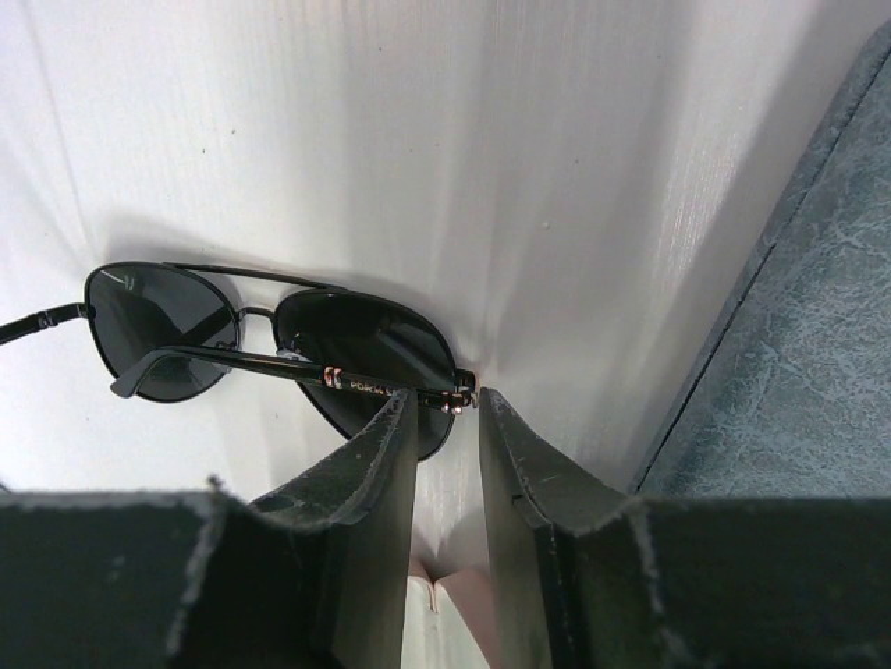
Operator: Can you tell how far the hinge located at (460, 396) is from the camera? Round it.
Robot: Maybe 15 cm.
